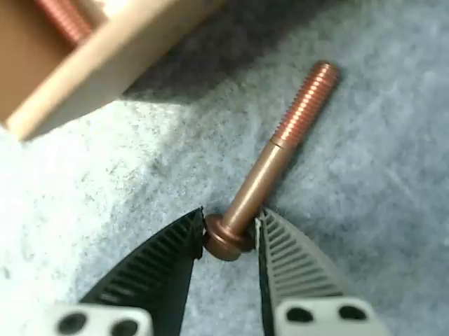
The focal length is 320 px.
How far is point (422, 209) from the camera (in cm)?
12.1
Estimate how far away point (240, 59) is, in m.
0.11
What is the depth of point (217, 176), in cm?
12.2
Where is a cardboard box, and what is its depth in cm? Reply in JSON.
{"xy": [53, 83], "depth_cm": 6.2}
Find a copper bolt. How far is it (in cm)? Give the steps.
Position in the image: (226, 237)
Edge pixels: (217, 256), (314, 65)
Size in pixels = sqrt((314 - 217)**2 + (256 - 65)**2) = 214 px
Real size ~ 7.6 cm
Depth = focal length * real size / size in pixels = 320 * 7.6 / 214 = 11.4 cm
